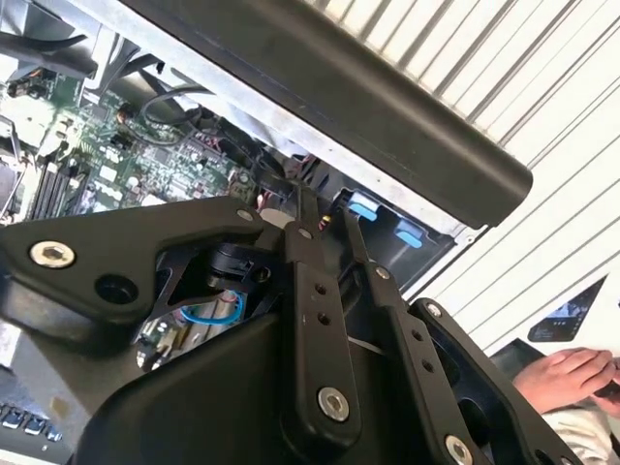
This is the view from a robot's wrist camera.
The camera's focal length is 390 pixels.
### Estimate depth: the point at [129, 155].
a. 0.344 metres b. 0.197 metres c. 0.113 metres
a

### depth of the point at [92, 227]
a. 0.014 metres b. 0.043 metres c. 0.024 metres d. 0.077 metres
d

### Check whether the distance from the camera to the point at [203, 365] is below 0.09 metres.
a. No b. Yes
b

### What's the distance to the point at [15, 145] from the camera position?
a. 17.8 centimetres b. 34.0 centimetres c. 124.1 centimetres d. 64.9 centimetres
b

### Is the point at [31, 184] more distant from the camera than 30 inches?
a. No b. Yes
a

